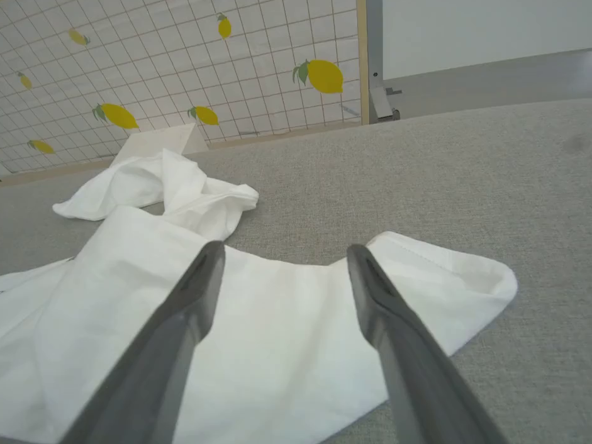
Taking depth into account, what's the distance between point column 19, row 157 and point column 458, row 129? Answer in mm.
Best guess: 1292 mm.
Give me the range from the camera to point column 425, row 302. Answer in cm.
Point column 425, row 302 sits about 17.4 cm away.
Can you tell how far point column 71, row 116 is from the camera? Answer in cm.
The camera is 84.8 cm from point column 71, row 116.
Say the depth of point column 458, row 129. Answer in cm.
That's 29.8 cm.
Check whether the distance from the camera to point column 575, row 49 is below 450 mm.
Nope.
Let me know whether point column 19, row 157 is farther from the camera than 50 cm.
Yep.
